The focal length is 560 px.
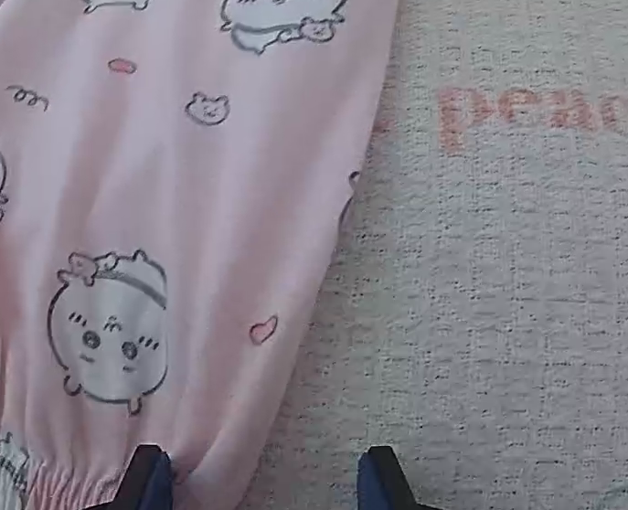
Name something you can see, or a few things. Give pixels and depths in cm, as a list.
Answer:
- cartoon-print cloth (581, 270): 13.6 cm

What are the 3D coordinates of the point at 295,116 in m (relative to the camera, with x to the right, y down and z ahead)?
(-0.005, -0.039, 0.156)

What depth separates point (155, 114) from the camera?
0.544 ft

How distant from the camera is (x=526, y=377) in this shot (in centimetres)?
13.0

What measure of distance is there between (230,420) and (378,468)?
0.040m

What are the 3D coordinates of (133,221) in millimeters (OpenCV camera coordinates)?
(-51, -10, 154)

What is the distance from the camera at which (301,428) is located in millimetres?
133

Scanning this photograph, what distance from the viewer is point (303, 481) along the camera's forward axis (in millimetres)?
128

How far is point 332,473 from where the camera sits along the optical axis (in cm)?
12.7

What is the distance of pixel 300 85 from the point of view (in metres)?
0.159

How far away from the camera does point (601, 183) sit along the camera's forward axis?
0.143 meters

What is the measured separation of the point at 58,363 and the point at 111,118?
80mm

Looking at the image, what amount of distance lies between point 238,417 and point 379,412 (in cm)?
3.4

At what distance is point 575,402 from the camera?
4.94 inches

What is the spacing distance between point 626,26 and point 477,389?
135 mm
